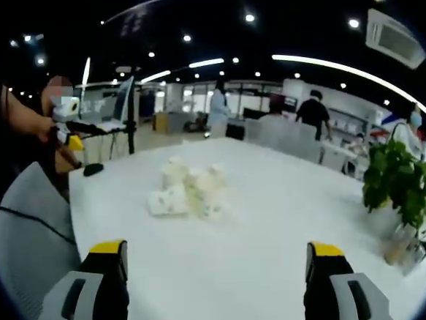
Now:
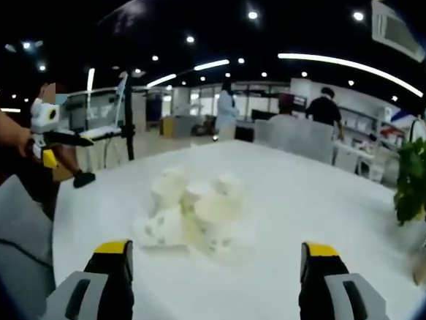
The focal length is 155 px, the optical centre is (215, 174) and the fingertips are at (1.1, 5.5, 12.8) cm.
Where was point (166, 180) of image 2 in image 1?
[172, 166]
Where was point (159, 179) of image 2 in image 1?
[166, 165]
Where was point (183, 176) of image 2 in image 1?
[184, 164]
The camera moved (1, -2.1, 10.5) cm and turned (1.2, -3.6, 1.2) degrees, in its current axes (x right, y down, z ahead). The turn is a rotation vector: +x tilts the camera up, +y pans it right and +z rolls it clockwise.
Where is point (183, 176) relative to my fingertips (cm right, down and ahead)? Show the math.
In image 1: (184, 164)
Lens distortion: small
Corrected for the turn = (184, 164) rotated by (-1.2, 3.6, -1.2) degrees = (194, 168)
Parallax in x = 194 - 183 = 11 px
Pixels from centre = 194 - 215 = -21 px
Depth = (focal length × move right - pixels from centre × move ahead) / parallax = (155 × 1 - (-21) × 10.5) / 11 = (155 - (-220.5)) / 11 = 375.5 / 11 = 34.1 cm
Right of the camera ≈ -7.3 cm
Down from the camera ≈ 0.3 cm
Offset = (right, down, depth) - fingertips = (-7.3, 0.3, 34.1) - (1.1, 5.5, 12.8) = (-8.4, -5.2, 21.3) cm
If I closed now, would that point be between the fingertips? no
